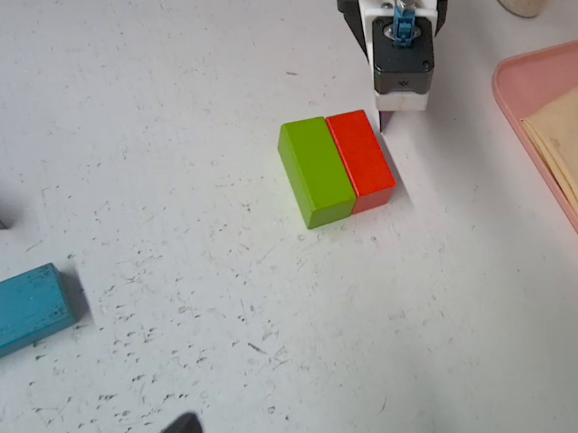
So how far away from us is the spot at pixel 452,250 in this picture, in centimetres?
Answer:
The spot at pixel 452,250 sits about 32.2 centimetres away.
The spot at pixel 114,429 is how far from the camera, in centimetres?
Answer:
27.3 centimetres or so.
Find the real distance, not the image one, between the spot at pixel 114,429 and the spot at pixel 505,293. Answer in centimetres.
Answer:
My estimate is 23.9 centimetres.
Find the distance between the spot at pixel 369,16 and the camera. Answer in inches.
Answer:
The camera is 9.4 inches from the spot at pixel 369,16.
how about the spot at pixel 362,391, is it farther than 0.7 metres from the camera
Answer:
Nope
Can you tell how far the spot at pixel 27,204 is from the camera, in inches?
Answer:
Estimated at 12.3 inches.
